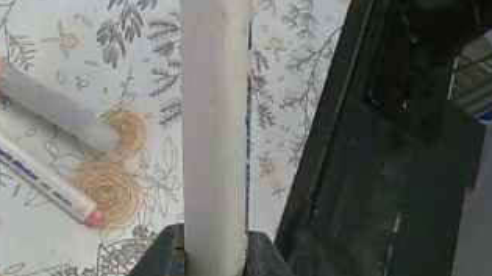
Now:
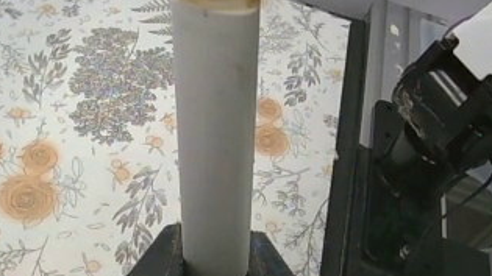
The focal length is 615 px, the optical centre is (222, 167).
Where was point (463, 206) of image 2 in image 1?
[473, 71]
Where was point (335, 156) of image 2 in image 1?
out of view
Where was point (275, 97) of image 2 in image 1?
out of view
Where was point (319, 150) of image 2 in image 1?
out of view
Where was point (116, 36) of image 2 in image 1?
out of view
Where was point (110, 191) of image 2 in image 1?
out of view
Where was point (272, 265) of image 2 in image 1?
on the gripper
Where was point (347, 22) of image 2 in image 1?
out of view
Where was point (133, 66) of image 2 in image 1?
out of view
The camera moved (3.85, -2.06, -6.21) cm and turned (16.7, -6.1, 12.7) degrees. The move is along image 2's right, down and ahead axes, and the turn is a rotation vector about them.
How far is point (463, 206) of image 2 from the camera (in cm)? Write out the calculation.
Same point in image 1: (473, 71)
Lens distortion: small
Corrected for the turn = (473, 71) rotated by (-16.7, 6.1, -12.7) degrees = (539, 188)
Disparity in x = 539 - 463 = 76 px
Pixels from centre = 539 - 222 = 317 px
Depth = (focal length * move right - pixels from centre * move ahead) / disparity = (615 * 3.85 - 317 * (-6.21)) / 76 = (2367.75 - (-1968.57)) / 76 = 4336.32 / 76 = 57.1 cm
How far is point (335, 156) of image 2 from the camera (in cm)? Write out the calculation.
Same point in image 1: out of view, so can't triangulate
Depth by eye ~ 57.2 cm
